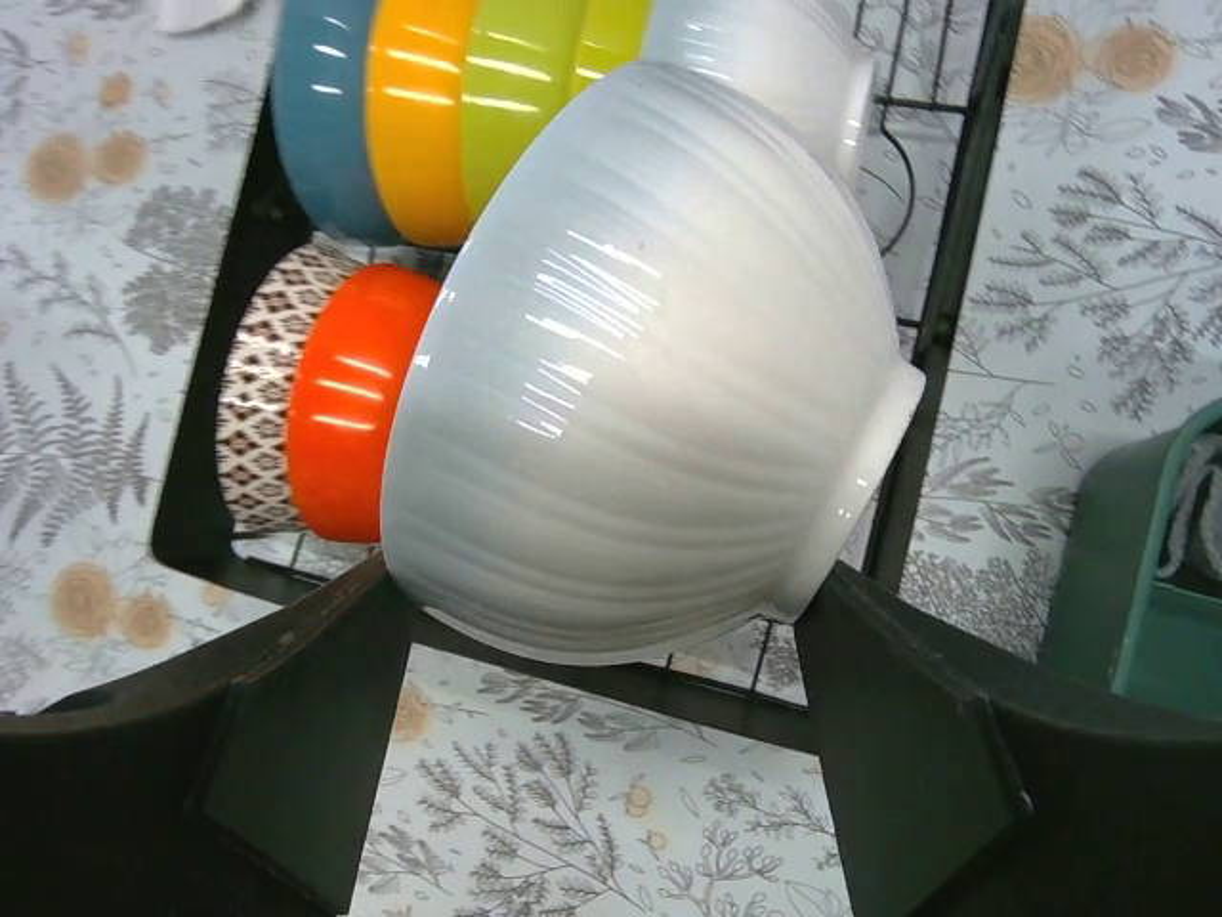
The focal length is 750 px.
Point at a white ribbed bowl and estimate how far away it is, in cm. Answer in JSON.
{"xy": [650, 363], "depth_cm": 10.1}
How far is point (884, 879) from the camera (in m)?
0.097
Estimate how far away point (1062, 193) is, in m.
0.311
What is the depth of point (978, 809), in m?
0.073
